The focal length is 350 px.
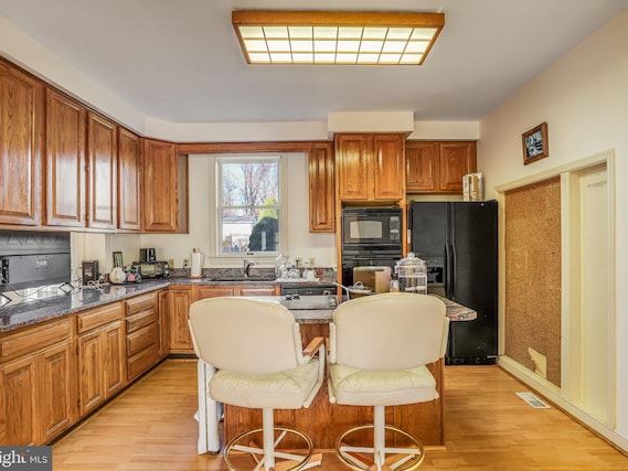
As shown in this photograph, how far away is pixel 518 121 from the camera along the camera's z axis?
3294 mm

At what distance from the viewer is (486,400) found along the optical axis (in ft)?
9.39

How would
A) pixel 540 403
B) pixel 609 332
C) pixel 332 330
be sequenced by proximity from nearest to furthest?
pixel 332 330 < pixel 609 332 < pixel 540 403

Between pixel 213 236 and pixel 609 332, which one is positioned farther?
pixel 213 236

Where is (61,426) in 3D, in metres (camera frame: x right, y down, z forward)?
(-1.68, 1.27, 2.40)

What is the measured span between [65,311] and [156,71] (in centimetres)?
196

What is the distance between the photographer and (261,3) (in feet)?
6.91

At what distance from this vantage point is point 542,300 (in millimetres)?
3070

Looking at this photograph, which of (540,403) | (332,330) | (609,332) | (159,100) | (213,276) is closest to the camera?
(332,330)

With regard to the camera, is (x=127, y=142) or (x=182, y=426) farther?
(x=127, y=142)

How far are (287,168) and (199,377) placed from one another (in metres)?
2.91

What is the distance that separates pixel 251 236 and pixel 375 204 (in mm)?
1674

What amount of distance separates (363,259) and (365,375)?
2190 mm

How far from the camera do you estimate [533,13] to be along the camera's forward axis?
2.11 m

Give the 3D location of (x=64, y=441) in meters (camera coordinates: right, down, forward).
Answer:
(-1.69, 1.40, 2.44)

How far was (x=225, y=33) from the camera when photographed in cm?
237

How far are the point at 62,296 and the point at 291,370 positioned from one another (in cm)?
241

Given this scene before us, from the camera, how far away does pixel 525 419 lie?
2.55 m

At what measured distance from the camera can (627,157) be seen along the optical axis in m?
2.10

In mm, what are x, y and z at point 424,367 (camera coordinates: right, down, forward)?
(609, 728, 1889)

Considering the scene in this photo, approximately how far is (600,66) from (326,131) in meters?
2.60

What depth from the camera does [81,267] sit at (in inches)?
137

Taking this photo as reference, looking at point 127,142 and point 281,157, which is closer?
point 127,142
